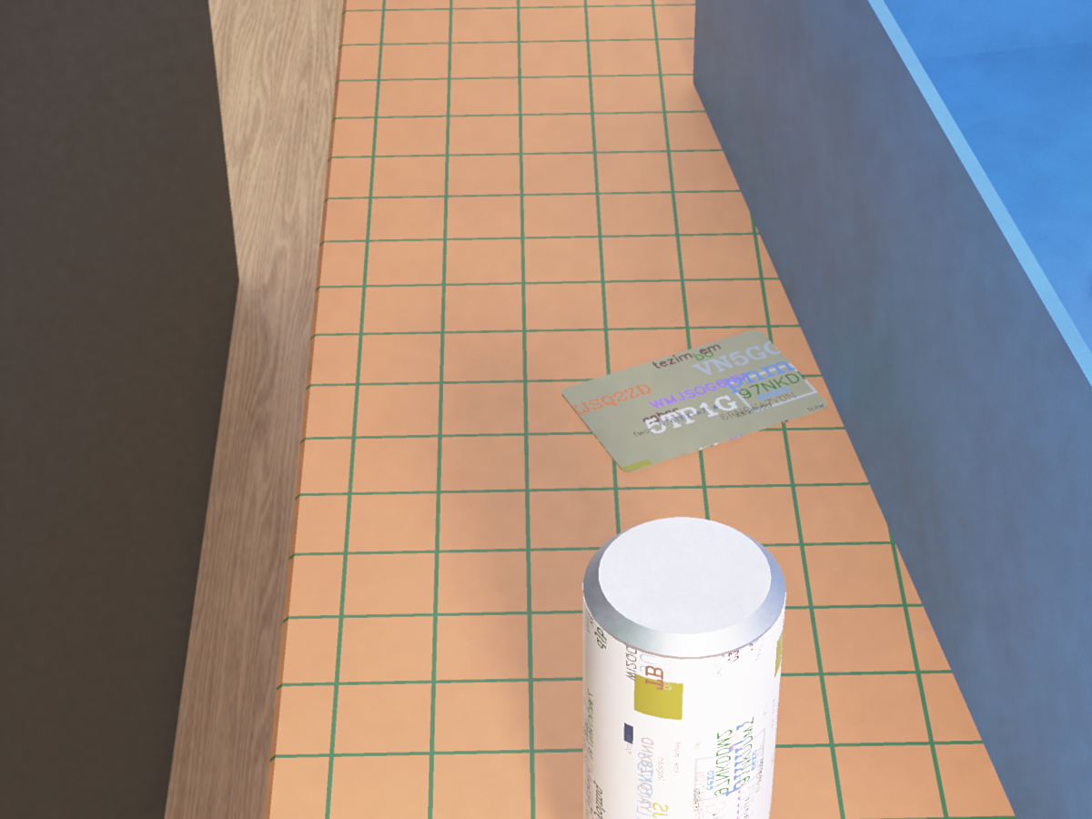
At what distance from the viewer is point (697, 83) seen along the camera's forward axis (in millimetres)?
1069

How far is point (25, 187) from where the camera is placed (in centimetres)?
115.9

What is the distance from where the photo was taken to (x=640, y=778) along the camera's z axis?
64.2 centimetres

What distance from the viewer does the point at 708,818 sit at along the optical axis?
0.649 meters

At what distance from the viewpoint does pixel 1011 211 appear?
3.250 ft

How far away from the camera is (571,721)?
0.772m

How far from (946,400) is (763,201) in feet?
0.756

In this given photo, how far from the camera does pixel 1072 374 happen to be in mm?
644

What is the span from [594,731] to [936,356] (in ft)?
0.624

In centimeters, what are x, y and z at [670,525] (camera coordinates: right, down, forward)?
(3.3, 3.1, 64.3)

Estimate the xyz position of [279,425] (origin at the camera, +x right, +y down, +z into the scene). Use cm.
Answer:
(-20.6, 1.2, 186.7)

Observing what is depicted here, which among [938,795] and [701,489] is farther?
[701,489]

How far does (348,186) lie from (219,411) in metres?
0.880

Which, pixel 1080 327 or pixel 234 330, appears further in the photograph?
pixel 234 330

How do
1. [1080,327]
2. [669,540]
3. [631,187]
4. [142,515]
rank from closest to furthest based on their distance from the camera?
1. [669,540]
2. [1080,327]
3. [631,187]
4. [142,515]

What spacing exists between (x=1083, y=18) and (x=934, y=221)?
38.0cm

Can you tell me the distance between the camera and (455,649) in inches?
31.43
